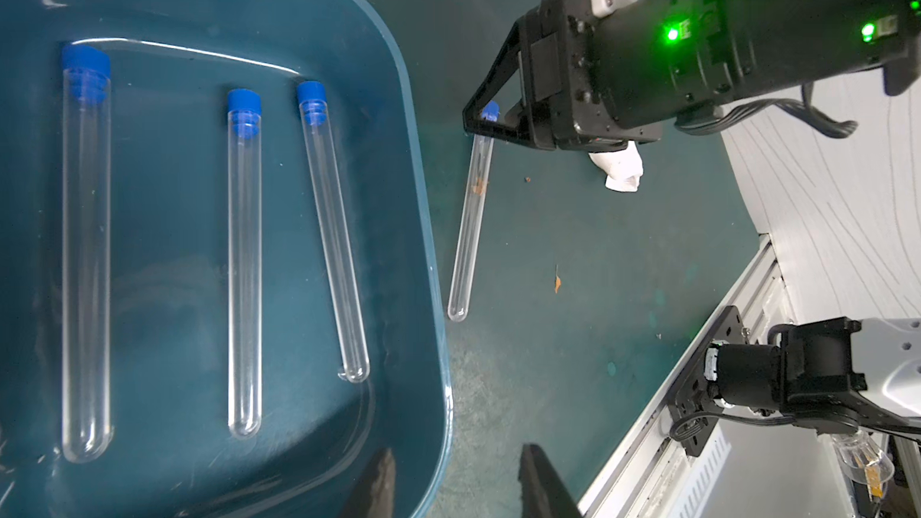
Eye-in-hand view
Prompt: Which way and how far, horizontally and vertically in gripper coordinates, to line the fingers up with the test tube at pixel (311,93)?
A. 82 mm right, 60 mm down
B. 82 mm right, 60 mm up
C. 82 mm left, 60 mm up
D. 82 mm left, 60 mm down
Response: C

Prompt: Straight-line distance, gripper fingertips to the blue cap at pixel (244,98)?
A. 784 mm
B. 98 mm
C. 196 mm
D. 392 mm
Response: C

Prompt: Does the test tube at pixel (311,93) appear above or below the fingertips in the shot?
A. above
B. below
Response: A

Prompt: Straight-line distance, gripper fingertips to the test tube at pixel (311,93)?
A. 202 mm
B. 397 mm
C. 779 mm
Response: A

